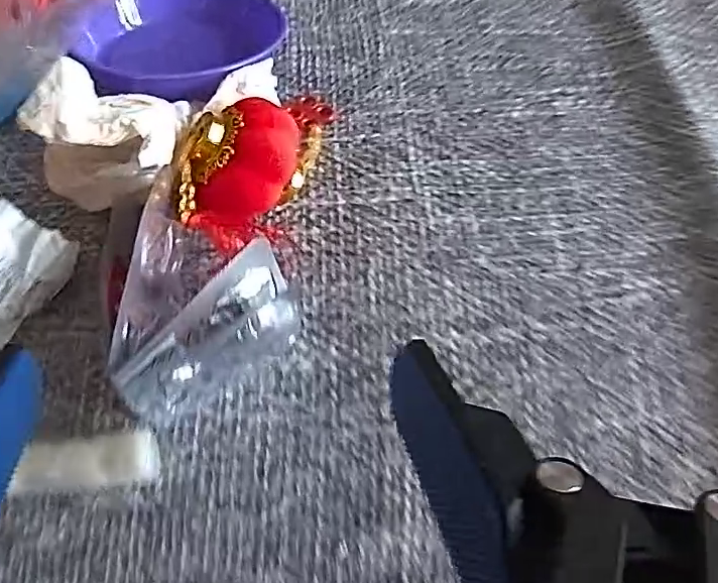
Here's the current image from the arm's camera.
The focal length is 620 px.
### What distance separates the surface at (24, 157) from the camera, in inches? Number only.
7

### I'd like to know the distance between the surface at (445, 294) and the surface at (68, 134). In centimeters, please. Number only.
11

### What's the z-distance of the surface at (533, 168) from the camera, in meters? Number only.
0.19

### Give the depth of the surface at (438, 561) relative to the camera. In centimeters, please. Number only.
14

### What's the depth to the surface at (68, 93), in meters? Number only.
0.13

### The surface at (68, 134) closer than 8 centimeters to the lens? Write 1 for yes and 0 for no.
0

